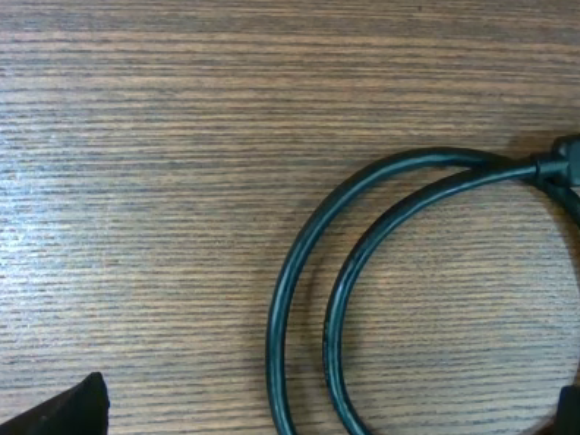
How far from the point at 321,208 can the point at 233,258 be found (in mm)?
30

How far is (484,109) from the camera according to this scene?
0.469 ft

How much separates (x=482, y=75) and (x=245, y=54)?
73 mm

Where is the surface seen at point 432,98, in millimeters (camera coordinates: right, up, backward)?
(44, 36, -143)

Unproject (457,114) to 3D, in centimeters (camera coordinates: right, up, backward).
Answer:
(5.2, 3.2, -14.3)

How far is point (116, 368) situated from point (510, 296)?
0.122 metres

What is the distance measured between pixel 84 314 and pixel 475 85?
13.6 centimetres

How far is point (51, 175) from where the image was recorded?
0.143 meters

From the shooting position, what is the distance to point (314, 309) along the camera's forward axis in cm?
14.3

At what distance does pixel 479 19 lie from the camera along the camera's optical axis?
0.469ft

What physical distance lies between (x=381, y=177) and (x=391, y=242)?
0.020 metres

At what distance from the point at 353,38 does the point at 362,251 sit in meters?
0.064

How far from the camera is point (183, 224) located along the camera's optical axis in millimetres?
143

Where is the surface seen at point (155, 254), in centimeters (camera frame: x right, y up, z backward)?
(-3.9, -1.1, -14.3)

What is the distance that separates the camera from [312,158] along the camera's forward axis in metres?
0.143

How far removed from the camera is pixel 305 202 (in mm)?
143

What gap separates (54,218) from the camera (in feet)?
0.470

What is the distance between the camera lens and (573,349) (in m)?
0.143
